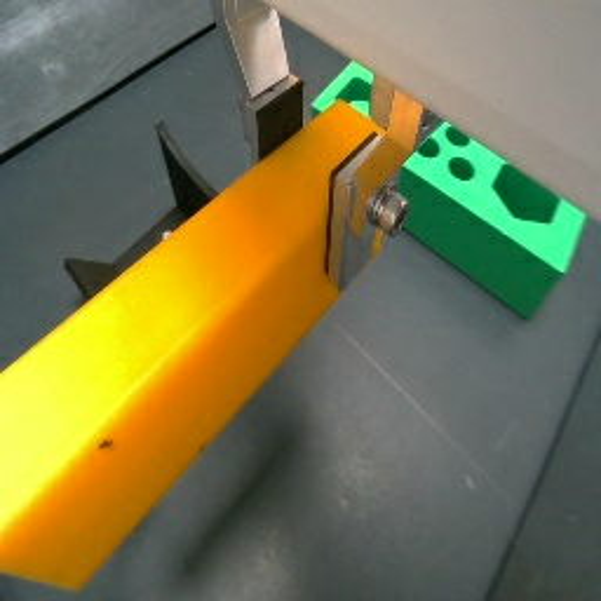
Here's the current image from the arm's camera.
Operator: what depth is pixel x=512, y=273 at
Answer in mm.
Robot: 287 mm
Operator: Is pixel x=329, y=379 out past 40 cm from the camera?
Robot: No
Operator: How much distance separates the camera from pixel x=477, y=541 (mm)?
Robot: 233 mm
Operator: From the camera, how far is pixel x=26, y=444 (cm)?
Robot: 10.1 cm
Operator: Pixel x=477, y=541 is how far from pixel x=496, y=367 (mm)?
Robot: 101 mm
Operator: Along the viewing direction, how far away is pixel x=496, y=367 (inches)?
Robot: 11.2 in
